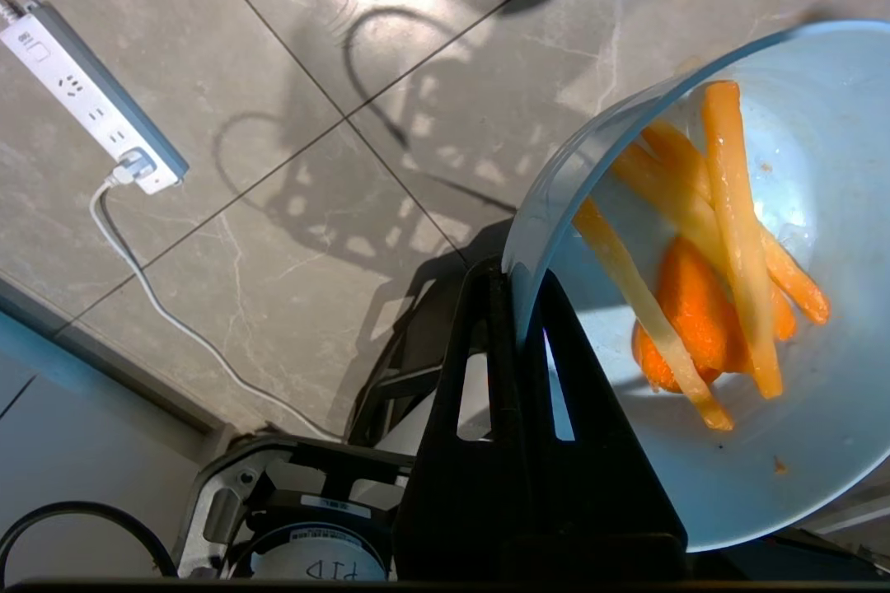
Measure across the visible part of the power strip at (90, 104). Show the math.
True size ≈ 6.5 cm
Edge pixels: (76, 119), (116, 80)
Size in the image = √((116 - 76)² + (119 - 80)²) = 56 px
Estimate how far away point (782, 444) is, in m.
0.14
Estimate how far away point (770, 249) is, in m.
0.13
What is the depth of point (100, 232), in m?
0.76
